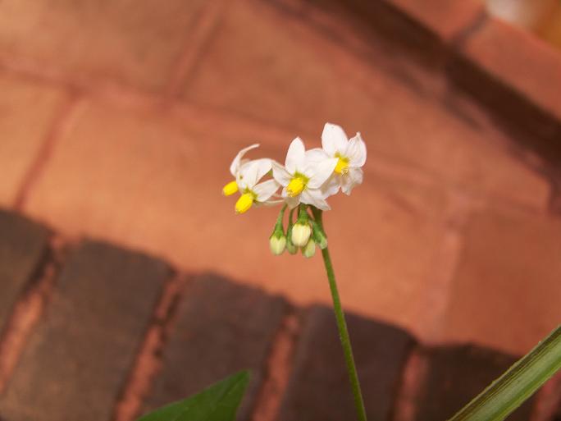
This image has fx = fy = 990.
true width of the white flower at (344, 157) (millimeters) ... 10
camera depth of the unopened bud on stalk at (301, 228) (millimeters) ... 140
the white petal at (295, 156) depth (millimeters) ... 141
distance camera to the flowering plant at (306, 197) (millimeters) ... 139
